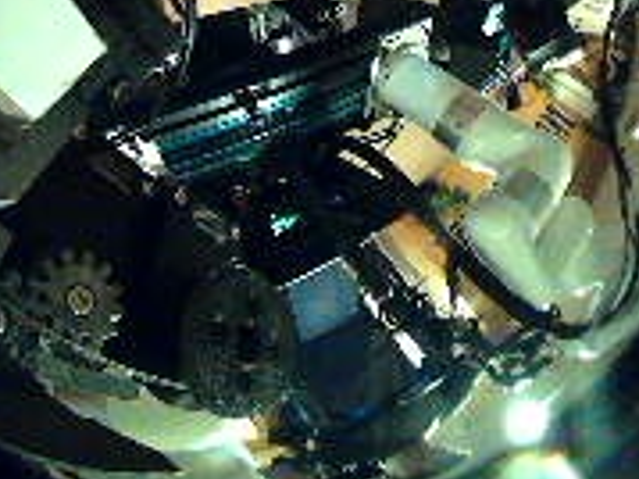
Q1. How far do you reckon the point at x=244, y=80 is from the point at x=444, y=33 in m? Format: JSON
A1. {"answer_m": 0.720}

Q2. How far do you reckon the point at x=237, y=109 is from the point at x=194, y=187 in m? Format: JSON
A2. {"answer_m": 0.154}

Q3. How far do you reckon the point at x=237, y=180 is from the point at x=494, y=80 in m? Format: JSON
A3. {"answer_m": 0.799}

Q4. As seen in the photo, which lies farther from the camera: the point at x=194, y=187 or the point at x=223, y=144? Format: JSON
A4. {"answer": "point at x=194, y=187"}

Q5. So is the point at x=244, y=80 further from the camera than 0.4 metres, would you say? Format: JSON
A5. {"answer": false}

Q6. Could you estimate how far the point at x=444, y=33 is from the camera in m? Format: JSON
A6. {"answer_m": 0.648}

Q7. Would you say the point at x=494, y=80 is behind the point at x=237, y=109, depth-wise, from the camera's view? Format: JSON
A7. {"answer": true}

